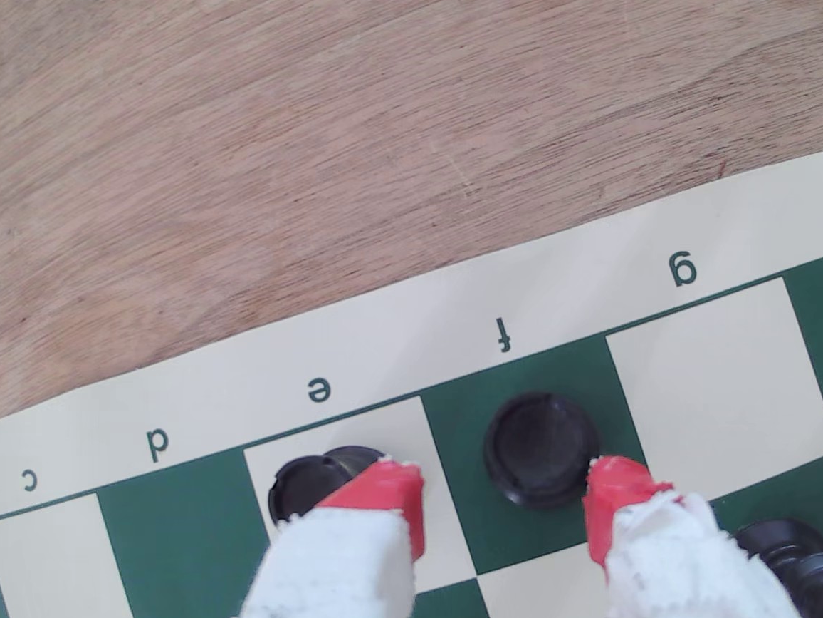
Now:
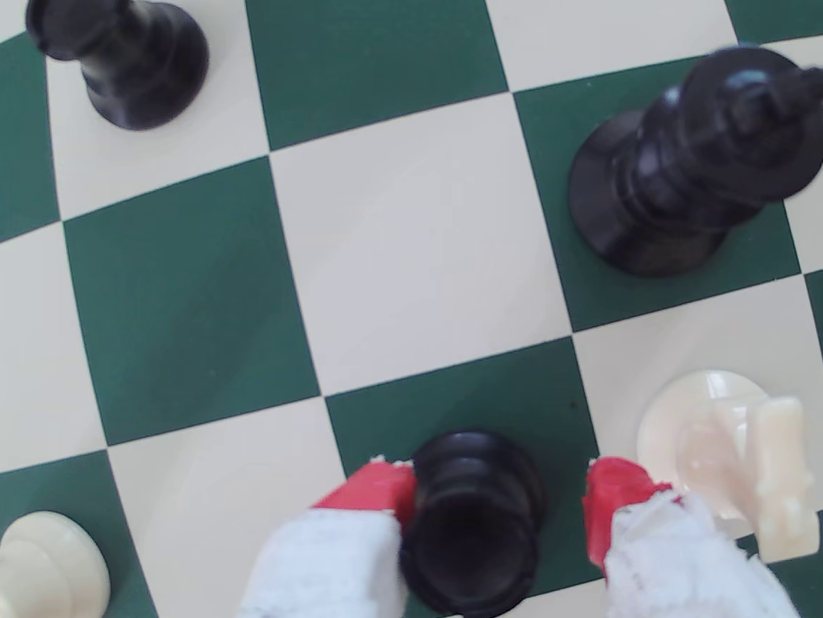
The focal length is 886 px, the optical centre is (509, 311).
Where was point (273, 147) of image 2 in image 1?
[478, 570]
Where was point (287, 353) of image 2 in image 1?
out of view
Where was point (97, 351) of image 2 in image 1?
out of view
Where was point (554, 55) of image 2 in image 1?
[696, 481]
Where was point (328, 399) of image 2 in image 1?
out of view
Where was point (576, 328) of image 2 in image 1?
out of view
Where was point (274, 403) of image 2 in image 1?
out of view
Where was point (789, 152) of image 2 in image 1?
out of view
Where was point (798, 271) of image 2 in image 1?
out of view
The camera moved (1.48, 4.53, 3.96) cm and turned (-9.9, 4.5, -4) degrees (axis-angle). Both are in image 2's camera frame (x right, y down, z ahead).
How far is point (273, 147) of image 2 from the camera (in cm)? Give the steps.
In image 1: (478, 570)
Lens distortion: too large to triangulate
Depth ≈ 12.9 cm
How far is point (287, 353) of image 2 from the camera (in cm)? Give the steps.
In image 1: out of view, so can't triangulate
Depth ≈ 12.9 cm
